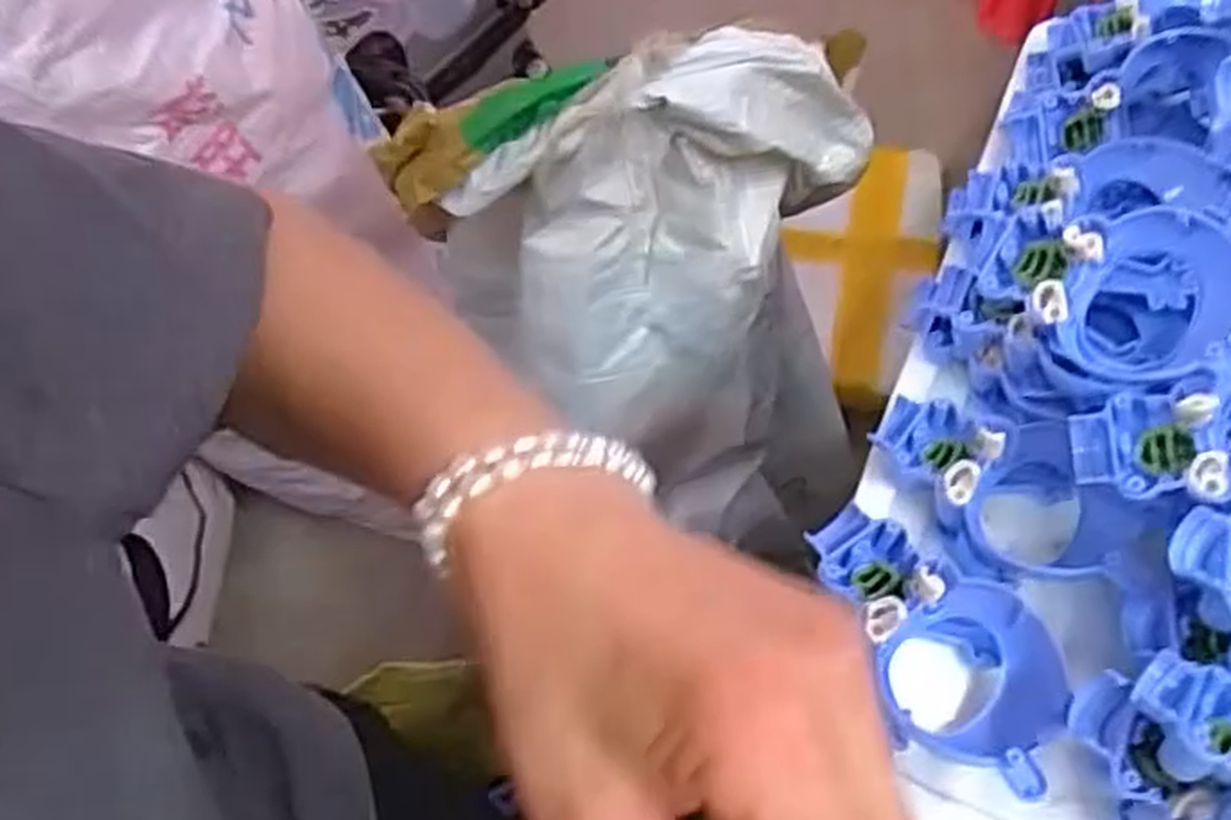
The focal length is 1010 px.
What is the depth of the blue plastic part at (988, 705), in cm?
32.6
